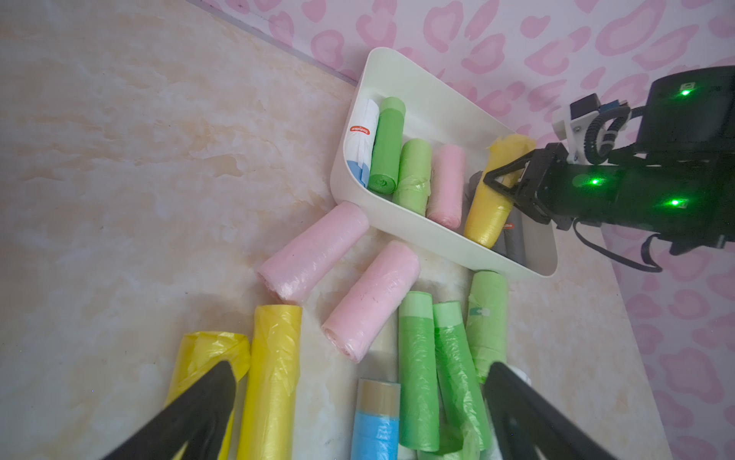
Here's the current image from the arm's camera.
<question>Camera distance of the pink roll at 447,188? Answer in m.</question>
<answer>0.383</answer>
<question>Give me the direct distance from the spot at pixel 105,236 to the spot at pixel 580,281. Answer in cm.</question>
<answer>75.5</answer>
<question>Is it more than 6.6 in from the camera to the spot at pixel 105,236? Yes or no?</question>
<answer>yes</answer>
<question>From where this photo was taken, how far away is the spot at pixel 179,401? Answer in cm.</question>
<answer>7.2</answer>
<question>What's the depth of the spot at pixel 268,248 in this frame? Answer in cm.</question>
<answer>28.9</answer>
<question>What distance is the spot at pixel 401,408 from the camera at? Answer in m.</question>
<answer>0.267</answer>
